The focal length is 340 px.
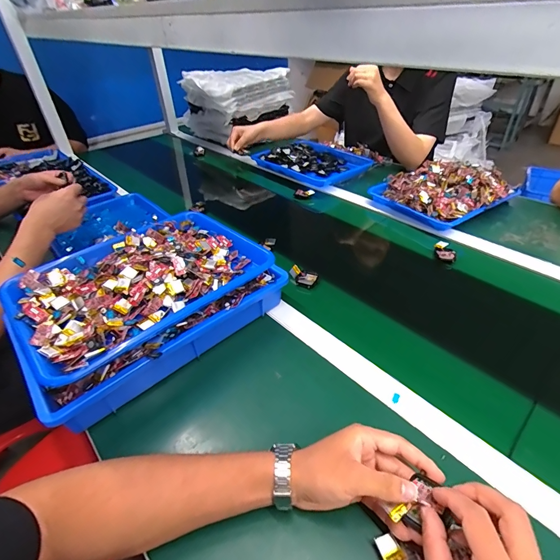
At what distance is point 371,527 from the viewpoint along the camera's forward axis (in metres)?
0.33

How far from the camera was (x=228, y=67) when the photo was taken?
1239mm

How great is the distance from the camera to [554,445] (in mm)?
387

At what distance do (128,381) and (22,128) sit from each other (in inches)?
53.56

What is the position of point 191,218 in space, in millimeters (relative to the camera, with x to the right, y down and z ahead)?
(-164, -115, 627)

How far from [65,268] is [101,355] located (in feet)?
0.72

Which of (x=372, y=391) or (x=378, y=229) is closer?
(x=372, y=391)

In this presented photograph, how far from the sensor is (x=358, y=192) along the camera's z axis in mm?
973

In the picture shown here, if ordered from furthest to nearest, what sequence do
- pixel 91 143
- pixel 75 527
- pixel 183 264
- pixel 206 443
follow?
pixel 91 143, pixel 183 264, pixel 206 443, pixel 75 527

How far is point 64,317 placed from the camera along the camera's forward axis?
43.0 cm

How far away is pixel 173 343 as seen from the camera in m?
0.44

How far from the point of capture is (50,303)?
1.452 ft

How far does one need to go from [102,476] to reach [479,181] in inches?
34.77

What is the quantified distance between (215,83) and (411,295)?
925 millimetres

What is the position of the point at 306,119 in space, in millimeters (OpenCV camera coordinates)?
(90, -543, 1139)

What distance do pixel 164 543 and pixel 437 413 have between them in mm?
330

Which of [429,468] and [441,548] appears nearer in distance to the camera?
[441,548]

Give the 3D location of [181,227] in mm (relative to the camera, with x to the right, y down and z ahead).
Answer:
(-176, -94, 602)

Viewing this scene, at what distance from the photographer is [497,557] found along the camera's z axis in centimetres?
22.7

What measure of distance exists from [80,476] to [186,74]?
48.38 inches

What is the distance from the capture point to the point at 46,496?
0.979 feet

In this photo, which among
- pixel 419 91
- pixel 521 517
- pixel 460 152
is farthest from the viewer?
pixel 460 152

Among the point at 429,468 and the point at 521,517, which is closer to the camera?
the point at 521,517
